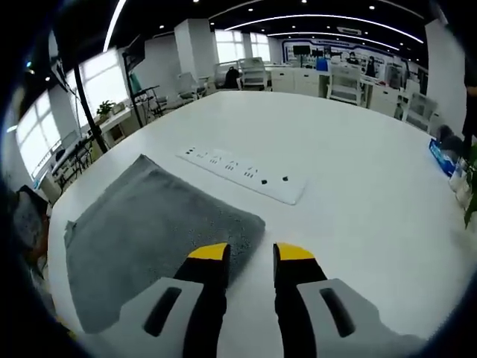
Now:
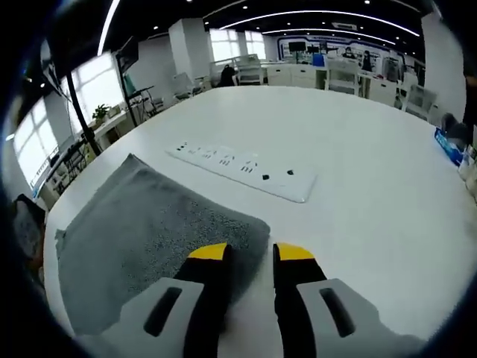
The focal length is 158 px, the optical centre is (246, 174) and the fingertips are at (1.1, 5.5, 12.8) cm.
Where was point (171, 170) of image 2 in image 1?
[182, 172]
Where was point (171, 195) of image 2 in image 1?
[183, 194]
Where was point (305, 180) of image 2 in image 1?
[297, 185]
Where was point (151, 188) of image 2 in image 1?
[164, 187]
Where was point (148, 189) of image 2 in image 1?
[161, 188]
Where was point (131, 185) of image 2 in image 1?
[143, 184]
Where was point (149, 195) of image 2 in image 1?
[162, 194]
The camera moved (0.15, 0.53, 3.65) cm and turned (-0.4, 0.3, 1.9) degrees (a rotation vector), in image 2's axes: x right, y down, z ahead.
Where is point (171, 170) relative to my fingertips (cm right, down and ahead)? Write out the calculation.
Match in image 1: (182, 172)
Lens distortion: small
Corrected for the turn = (182, 172) rotated by (0.4, -0.3, -1.9) degrees = (181, 173)
Parallax in x = 181 - 171 = 10 px
Pixels from centre = 181 - 246 = -65 px
Depth = (focal length * move right - pixels from centre * move ahead) / parallax = (158 * 0.15 - (-65) * 3.65) / 10 = (23.7 - (-237.25)) / 10 = 260.95 / 10 = 26.1 cm
Right of the camera ~ -13.4 cm
Down from the camera ~ -0.8 cm
Offset = (right, down, depth) - fingertips = (-13.4, -0.8, 26.1) - (1.1, 5.5, 12.8) = (-14.5, -6.3, 13.3) cm
Between the fingers? no
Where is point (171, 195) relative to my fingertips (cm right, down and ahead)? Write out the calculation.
Match in image 1: (183, 194)
Lens distortion: too large to triangulate
Estimated depth ~ 18.9 cm
Right of the camera ~ -9.9 cm
Down from the camera ~ 2.7 cm
Offset = (right, down, depth) - fingertips = (-9.9, 2.7, 18.9) - (1.1, 5.5, 12.8) = (-11.0, -2.8, 6.1) cm
Between the fingers? no
